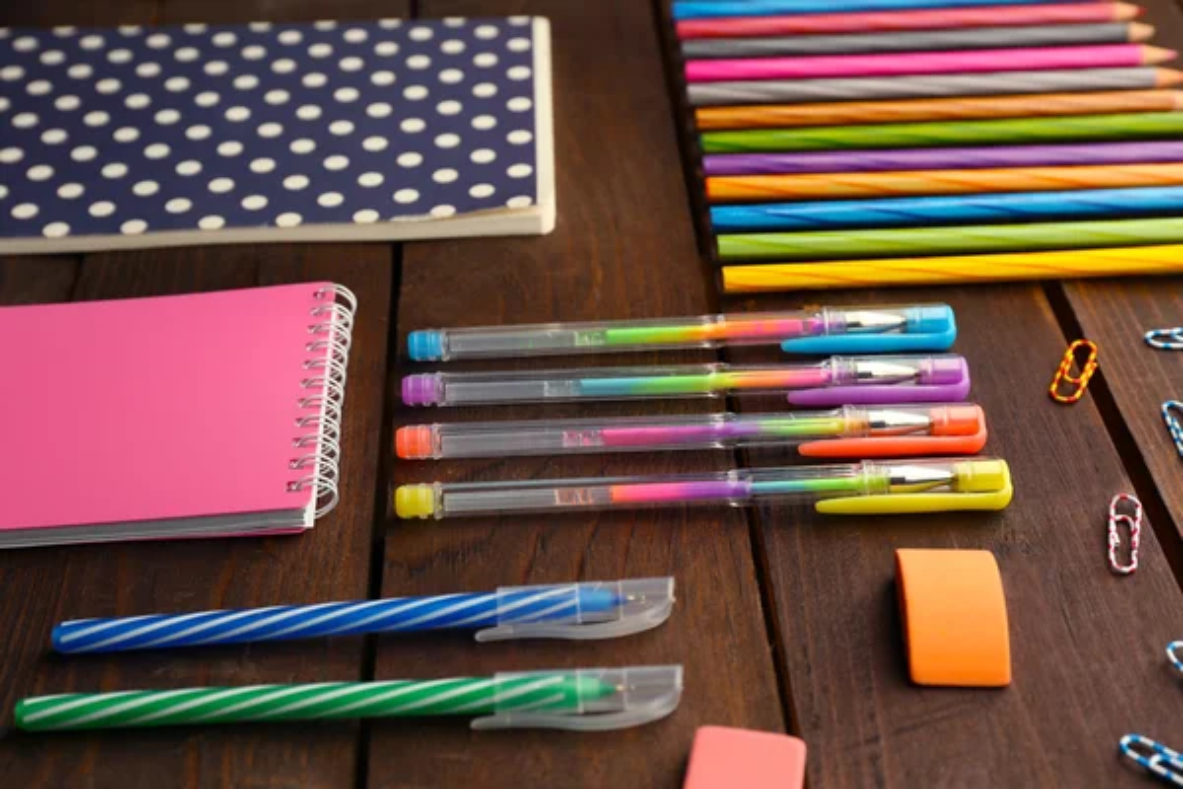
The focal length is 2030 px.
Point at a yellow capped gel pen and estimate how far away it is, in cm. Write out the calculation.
Location: (732, 488)
Edges: (395, 500), (1010, 482)
Apparent size = √((1010 - 395)² + (500 - 482)²) = 615 px
True size ≈ 15.9 cm
Depth = focal length × true size / apparent size = 2030 × 15.9 / 615 = 52.5 cm
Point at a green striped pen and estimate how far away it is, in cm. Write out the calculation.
Location: (383, 701)
Edges: (16, 713), (679, 695)
Apparent size = √((679 - 16)² + (713 - 695)²) = 663 px
True size ≈ 15.7 cm
Depth = focal length × true size / apparent size = 2030 × 15.7 / 663 = 48.1 cm
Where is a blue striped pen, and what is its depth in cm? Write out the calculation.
Location: (397, 614)
Edges: (54, 638), (669, 602)
Apparent size = √((669 - 54)² + (638 - 602)²) = 616 px
True size ≈ 15.1 cm
Depth = focal length × true size / apparent size = 2030 × 15.1 / 616 = 49.8 cm
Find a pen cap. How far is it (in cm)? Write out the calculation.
Location: (588, 699)
Edges: (474, 720), (681, 691)
Apparent size = √((681 - 474)² + (720 - 691)²) = 209 px
True size ≈ 5.0 cm
Depth = focal length × true size / apparent size = 2030 × 5.0 / 209 = 48.6 cm
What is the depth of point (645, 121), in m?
0.644
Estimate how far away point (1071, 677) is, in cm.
49.0
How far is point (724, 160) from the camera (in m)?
0.610
